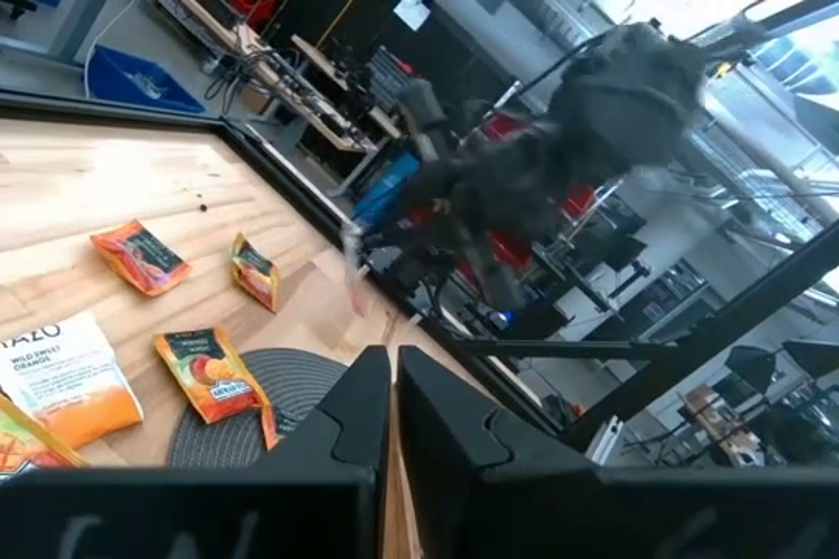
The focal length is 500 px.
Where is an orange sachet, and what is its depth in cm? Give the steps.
Position in the image: (143, 261)
Edges: (108, 231), (172, 285)
Span in pixels = sqrt((172 - 108)^2 + (285 - 231)^2) = 84 px
Physical span: about 6.5 cm
Depth = focal length * physical span / span in pixels = 500 * 6.5 / 84 = 38.7 cm
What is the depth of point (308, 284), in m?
0.60
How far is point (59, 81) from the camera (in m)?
2.51
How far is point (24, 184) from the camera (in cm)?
37.3
